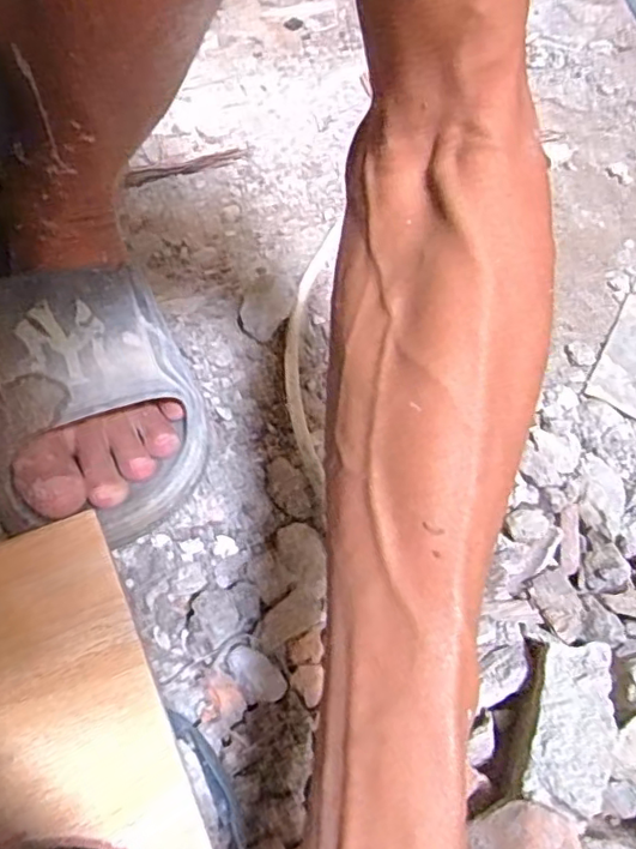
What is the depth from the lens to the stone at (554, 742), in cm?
33.3
